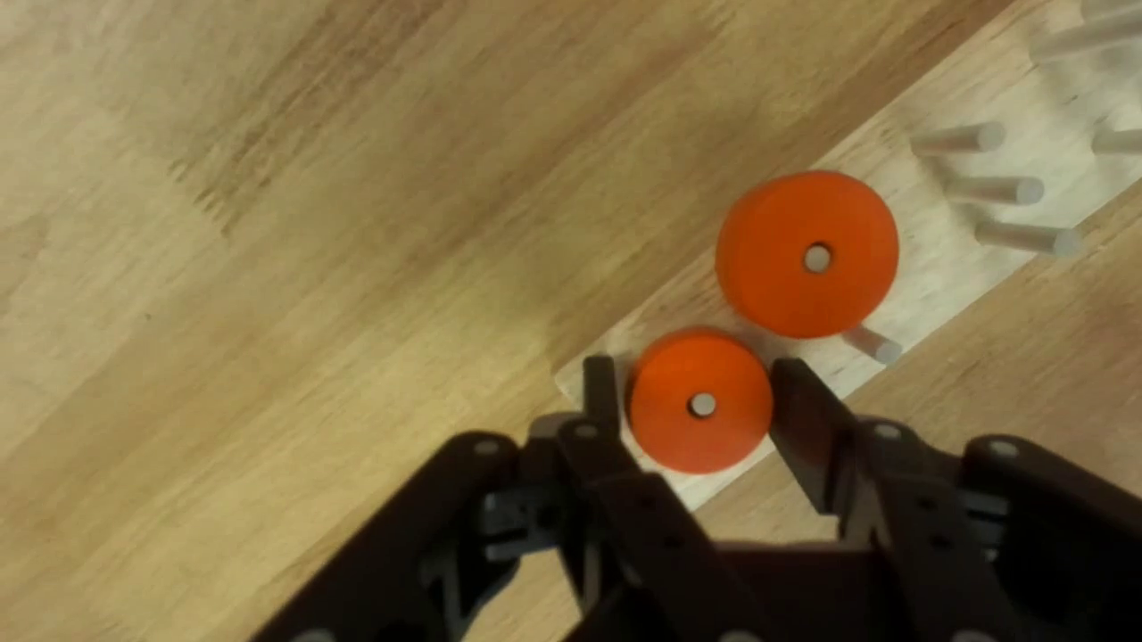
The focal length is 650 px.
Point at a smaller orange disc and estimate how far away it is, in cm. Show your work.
Pixel: (699, 446)
Opposite edges: (687, 330), (711, 472)
Span in the image = √((711 − 687)² + (472 − 330)²) = 144 px
Physical span ≈ 3.6 cm
Distance from the camera = focal length × physical span / span in the image = 650 × 3.6 / 144 = 16.2 cm
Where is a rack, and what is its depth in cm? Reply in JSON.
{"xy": [927, 268], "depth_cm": 17.2}
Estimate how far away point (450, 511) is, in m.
0.100
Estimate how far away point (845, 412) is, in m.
0.134
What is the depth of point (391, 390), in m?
0.183
